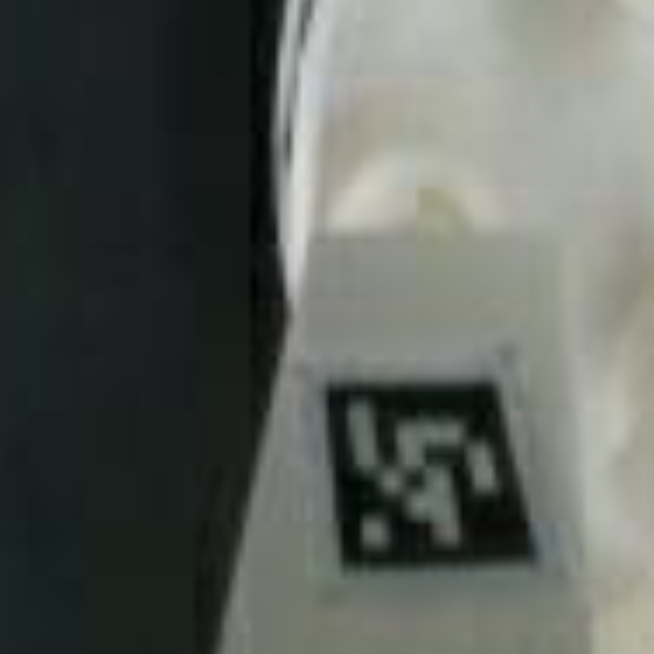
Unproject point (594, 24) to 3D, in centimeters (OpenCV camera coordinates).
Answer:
(4.4, -2.8, 18.0)

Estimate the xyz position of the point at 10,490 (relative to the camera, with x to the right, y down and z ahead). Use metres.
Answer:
(-0.053, 0.016, 0.191)

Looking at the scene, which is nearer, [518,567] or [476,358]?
[518,567]

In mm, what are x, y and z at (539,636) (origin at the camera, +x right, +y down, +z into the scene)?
(20, 16, 101)

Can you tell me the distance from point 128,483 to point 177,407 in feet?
0.037

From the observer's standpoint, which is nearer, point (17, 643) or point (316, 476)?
point (316, 476)

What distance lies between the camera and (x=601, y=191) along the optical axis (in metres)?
0.185

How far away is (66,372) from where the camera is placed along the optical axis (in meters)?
0.188

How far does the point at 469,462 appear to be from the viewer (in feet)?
0.380

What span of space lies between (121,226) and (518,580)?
0.098m

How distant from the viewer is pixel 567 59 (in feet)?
0.593

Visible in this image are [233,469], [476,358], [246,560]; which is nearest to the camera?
[246,560]

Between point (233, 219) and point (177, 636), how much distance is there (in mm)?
44

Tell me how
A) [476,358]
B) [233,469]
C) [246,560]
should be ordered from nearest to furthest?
[246,560] → [476,358] → [233,469]

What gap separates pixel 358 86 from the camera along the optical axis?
0.176m

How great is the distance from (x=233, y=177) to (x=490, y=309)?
66mm

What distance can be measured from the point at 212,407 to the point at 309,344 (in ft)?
0.221

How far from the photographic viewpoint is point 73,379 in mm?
189

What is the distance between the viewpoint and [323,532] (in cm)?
10.9

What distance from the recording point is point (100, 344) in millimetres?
188

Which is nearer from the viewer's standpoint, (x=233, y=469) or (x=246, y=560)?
(x=246, y=560)

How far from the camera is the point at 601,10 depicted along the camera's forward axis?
17.9 cm

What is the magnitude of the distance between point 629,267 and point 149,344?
3.26 inches
